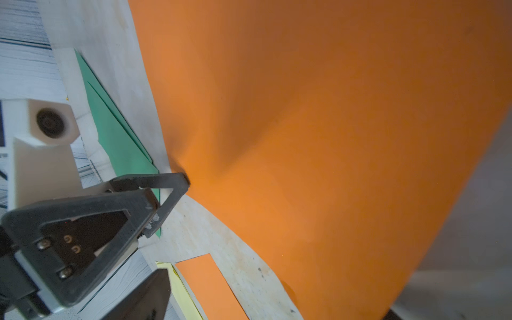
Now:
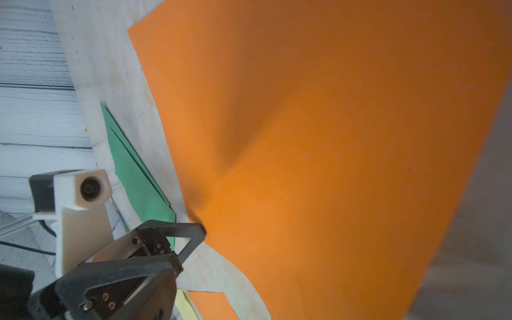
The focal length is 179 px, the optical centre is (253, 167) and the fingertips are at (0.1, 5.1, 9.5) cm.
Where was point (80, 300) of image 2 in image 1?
[34, 236]
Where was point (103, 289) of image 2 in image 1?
[63, 228]
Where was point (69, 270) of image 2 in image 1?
[23, 205]
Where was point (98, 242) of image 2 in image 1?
[63, 189]
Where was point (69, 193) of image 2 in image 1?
[21, 121]
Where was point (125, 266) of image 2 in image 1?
[90, 199]
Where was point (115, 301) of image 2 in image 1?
[80, 245]
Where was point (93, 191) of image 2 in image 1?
[54, 128]
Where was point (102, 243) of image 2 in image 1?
[67, 190]
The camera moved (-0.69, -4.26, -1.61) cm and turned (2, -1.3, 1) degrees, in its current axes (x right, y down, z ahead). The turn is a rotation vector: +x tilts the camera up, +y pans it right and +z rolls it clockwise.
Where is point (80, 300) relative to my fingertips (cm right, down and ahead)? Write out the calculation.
Same point in image 1: (34, 236)
Lens distortion: small, but non-square pixels can throw off triangulation
Estimated depth ≈ 12.0 cm
Right of the camera ≈ -11.6 cm
Down from the camera ≈ 8.3 cm
Offset = (right, down, depth) - fingertips = (-11.6, 8.3, 12.0) - (0.1, 5.1, 9.5) = (-11.7, 3.2, 2.5) cm
Between the fingers? no
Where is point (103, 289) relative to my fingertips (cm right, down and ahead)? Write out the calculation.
Same point in image 1: (63, 228)
Lens distortion: small, but non-square pixels can throw off triangulation
Estimated depth ≈ 12.6 cm
Right of the camera ≈ -10.6 cm
Down from the camera ≈ 8.0 cm
Offset = (right, down, depth) - fingertips = (-10.6, 8.0, 12.6) - (0.1, 5.1, 9.5) = (-10.7, 2.9, 3.1) cm
Between the fingers? no
